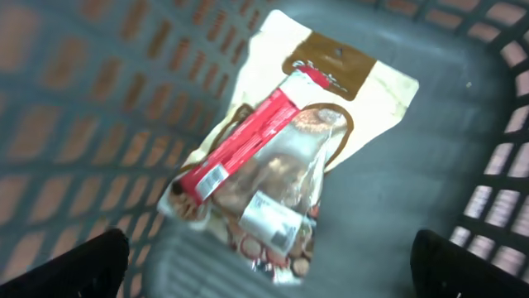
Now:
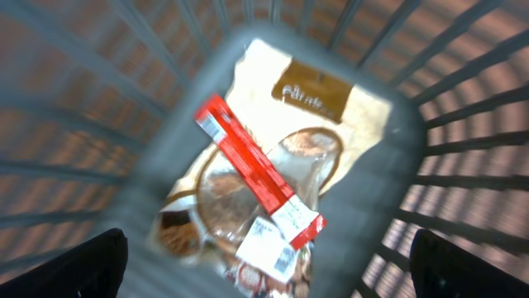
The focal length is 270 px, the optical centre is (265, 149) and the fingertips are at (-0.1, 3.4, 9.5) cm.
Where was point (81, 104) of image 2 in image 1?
[139, 106]
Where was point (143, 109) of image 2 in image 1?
[195, 103]
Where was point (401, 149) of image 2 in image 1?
[477, 105]
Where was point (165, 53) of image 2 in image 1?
[207, 45]
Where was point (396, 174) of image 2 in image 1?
[473, 134]
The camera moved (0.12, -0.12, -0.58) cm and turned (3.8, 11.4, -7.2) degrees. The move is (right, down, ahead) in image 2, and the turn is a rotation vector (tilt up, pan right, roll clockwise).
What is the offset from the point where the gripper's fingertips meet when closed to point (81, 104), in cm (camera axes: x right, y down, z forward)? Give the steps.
Same point in image 1: (139, 106)
Lens distortion: small
Corrected for the turn = (139, 106) rotated by (-3.8, -11.4, 7.2) degrees = (74, 99)
Parallax in x = 74 − 81 = -7 px, too small to triangulate
Depth ≈ 16.1 cm
Right of the camera = (x − centre x) × depth ÷ focal length = (81 − 265) × 16.1 ÷ 270 = -11.0 cm
Down from the camera = (y − centre y) × depth ÷ focal length = (104 − 149) × 16.1 ÷ 270 = -2.7 cm
Offset = (right, down, depth) − fingertips = (-11.0, -2.7, 16.1) − (-0.1, 3.4, 9.5) = (-10.9, -6.1, 6.6) cm
Between the fingers? no
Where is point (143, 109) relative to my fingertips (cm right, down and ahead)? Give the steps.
Same point in image 1: (195, 103)
Lens distortion: small
Corrected for the turn = (195, 103) rotated by (-3.8, -11.4, 7.2) degrees = (141, 106)
Parallax in y = 106 − 109 = -3 px, too small to triangulate
Depth ≈ 21.5 cm
Right of the camera = (x − centre x) × depth ÷ focal length = (143 − 265) × 21.5 ÷ 270 = -9.7 cm
Down from the camera = (y − centre y) × depth ÷ focal length = (109 − 149) × 21.5 ÷ 270 = -3.2 cm
Offset = (right, down, depth) − fingertips = (-9.7, -3.2, 21.5) − (-0.1, 3.4, 9.5) = (-9.6, -6.6, 12.0) cm
Between the fingers? no
